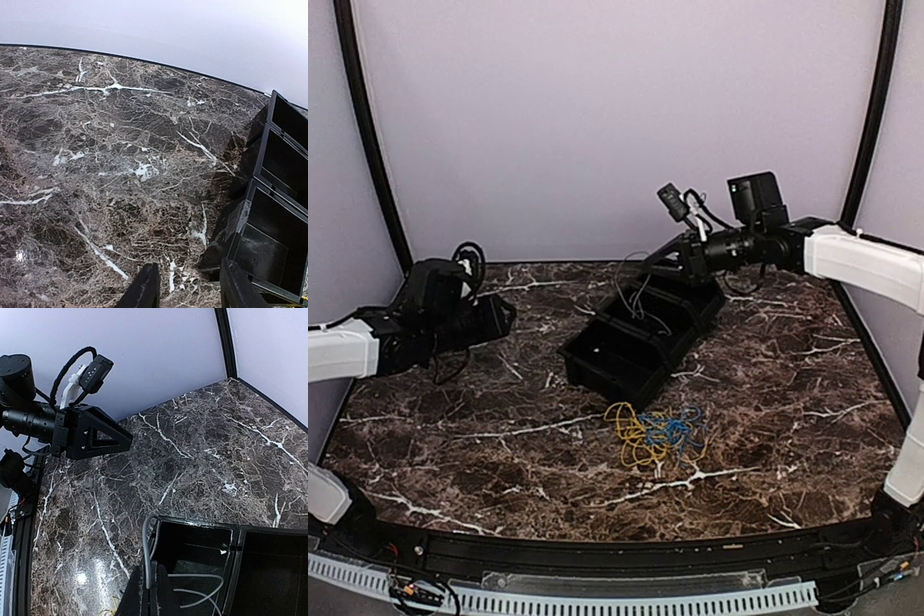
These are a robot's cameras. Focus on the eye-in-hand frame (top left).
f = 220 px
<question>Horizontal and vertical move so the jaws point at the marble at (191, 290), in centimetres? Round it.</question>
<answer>right: 0, then down: 16</answer>
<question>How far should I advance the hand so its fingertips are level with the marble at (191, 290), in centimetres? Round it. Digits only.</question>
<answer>9</answer>
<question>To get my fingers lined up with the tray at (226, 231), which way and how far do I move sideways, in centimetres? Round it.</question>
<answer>right: 4</answer>
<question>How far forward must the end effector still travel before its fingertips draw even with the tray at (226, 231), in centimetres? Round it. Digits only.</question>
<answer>12</answer>
